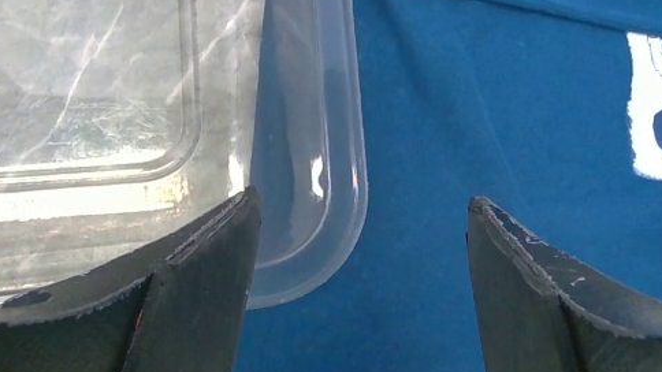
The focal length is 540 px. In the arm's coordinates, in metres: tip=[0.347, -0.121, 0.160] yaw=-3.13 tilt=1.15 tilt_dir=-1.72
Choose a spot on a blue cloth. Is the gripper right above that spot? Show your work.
Blue cloth: at (597, 71)
Going straight down, the gripper lands at: (316, 224)
Offset right in the picture ≈ 0.207 m
Offset up in the picture ≈ 0.121 m
Picture right, in the arm's axes = (cos(yaw), sin(yaw)) = (cos(-3.13), sin(-3.13)) = (-1.000, -0.012)
Picture up, in the arm's axes = (-sin(yaw), cos(yaw)) = (0.012, -1.000)
Move = offset right · picture right + offset up · picture up = 0.207 · (-1.000, -0.012) + 0.121 · (0.012, -1.000) = (-0.206, -0.123) m
Target = tip + move = (0.347, -0.121) + (-0.206, -0.123) = (0.141, -0.244) m
Distance to move = √((-0.206)² + (-0.123)²) = 0.240 m
Lined up (within 0.02 m)? 0.240 ≥ 0.02, so no
